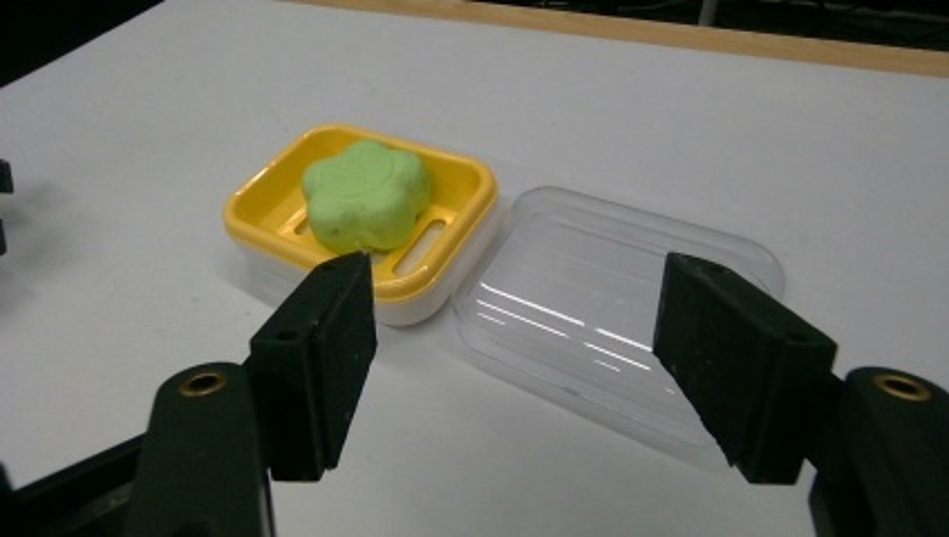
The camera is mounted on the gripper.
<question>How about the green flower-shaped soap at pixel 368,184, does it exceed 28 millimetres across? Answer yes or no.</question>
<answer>Yes.</answer>
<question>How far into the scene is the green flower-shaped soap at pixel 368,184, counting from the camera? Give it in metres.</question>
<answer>0.235 metres.</answer>
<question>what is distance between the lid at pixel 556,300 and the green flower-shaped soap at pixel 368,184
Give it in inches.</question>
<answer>4.2 inches.</answer>
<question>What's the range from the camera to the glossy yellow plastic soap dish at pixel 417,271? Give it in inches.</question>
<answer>8.3 inches.</answer>
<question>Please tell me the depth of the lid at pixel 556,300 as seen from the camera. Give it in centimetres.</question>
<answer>23.4 centimetres.</answer>
